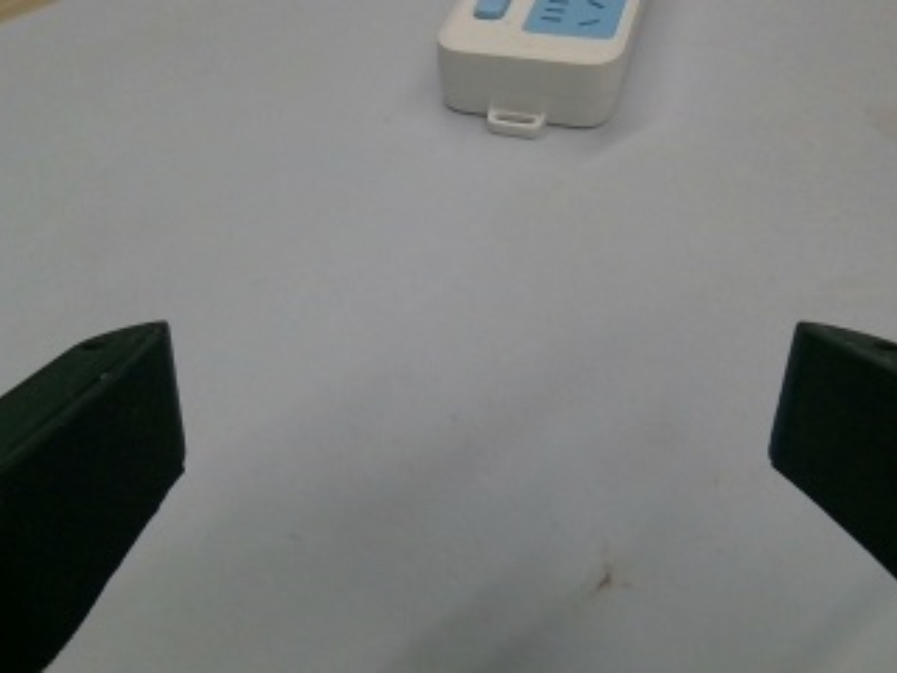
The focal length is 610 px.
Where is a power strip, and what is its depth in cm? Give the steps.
Position in the image: (533, 51)
Edges: (441, 68), (626, 68)
Size in the image = 626 − 441 = 185 px
Actual size ≈ 6.9 cm
Distance = focal length × actual size / size in the image = 610 × 6.9 / 185 = 22.8 cm
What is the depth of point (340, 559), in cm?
15.3
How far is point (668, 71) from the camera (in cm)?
25.4
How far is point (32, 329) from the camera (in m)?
0.21
